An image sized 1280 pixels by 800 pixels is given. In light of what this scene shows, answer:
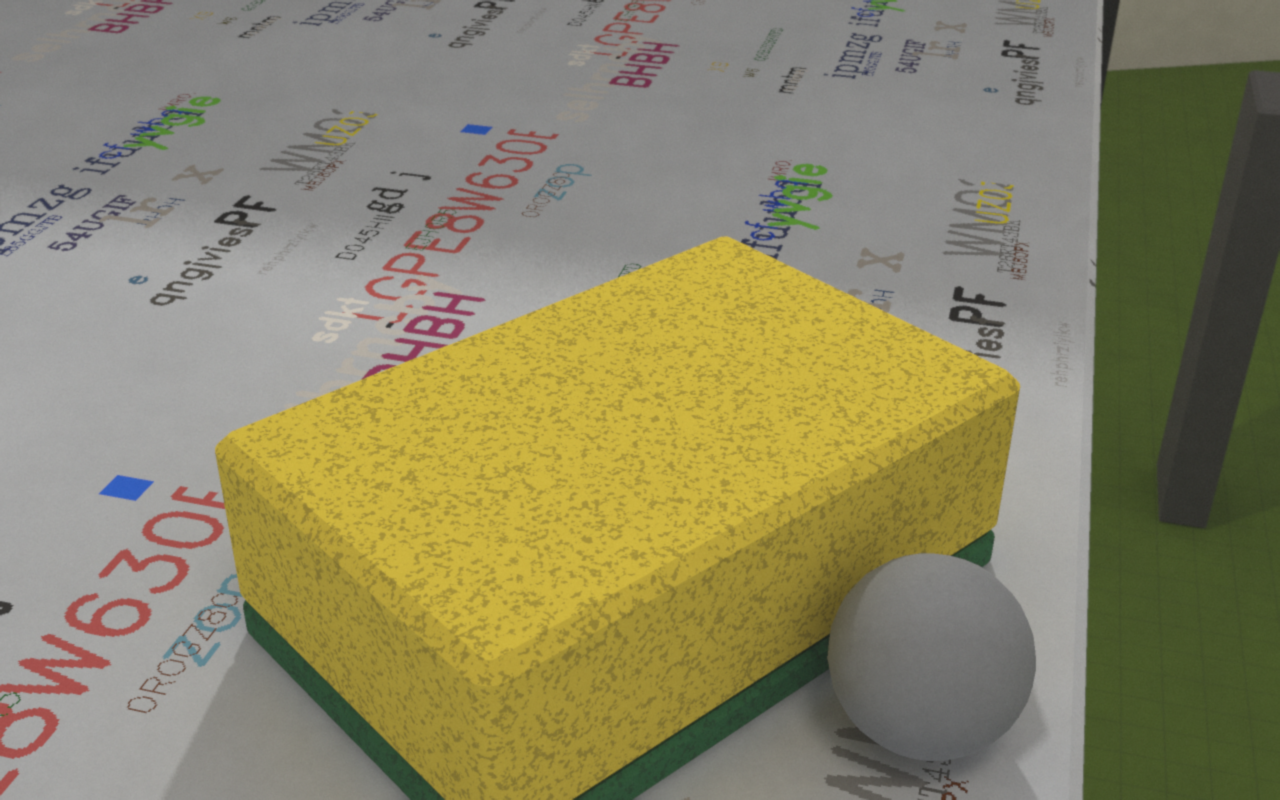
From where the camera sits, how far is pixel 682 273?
0.778 ft

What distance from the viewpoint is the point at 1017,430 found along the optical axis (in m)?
0.261

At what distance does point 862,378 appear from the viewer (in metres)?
0.210

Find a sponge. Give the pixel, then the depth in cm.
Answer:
[606,521], 18.1 cm

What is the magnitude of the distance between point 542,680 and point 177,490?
10.5cm

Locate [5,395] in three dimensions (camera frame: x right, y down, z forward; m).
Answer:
(-0.116, -0.001, 0.269)

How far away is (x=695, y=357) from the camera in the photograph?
215 mm

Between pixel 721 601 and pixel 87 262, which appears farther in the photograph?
pixel 87 262

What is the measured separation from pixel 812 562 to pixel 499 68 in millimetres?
261

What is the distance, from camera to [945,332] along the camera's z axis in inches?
11.46

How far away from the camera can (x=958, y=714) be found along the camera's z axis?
18.0cm

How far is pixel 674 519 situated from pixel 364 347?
12.1 cm

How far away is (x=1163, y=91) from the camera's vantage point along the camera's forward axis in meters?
2.870

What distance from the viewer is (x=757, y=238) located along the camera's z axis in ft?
1.070

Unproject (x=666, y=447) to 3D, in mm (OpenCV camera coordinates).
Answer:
(4, 6, 195)

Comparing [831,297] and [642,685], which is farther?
[831,297]

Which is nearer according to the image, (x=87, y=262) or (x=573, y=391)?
(x=573, y=391)

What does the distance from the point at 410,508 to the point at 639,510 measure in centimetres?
2.9
